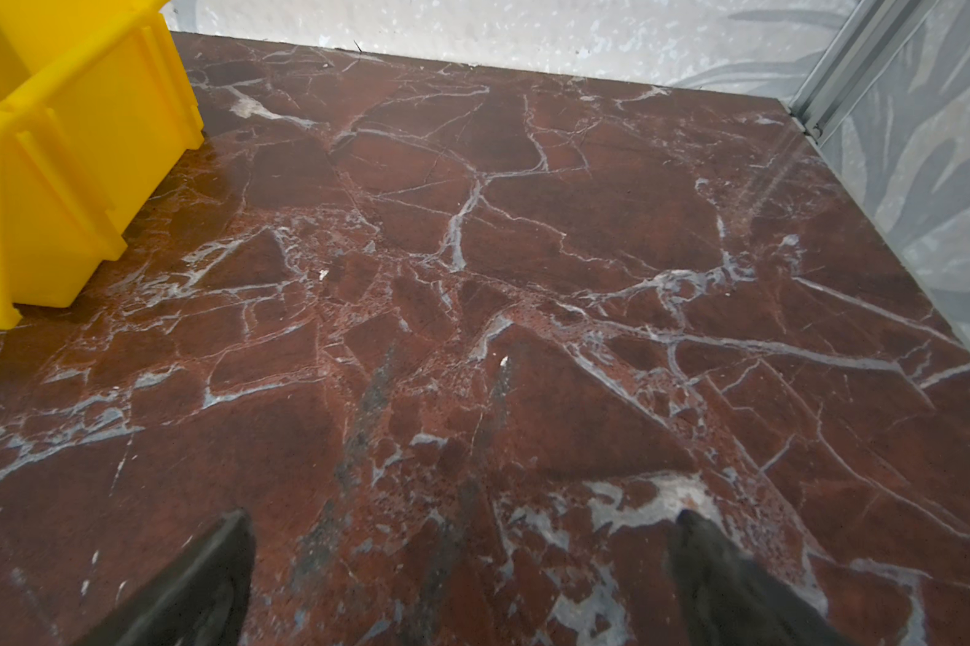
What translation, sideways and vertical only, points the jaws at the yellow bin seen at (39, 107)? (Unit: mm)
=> left 157, up 75
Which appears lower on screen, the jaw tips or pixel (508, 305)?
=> the jaw tips
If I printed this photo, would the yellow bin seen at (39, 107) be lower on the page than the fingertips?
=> no
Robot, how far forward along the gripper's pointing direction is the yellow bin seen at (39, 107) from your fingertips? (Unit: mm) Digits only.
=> 111
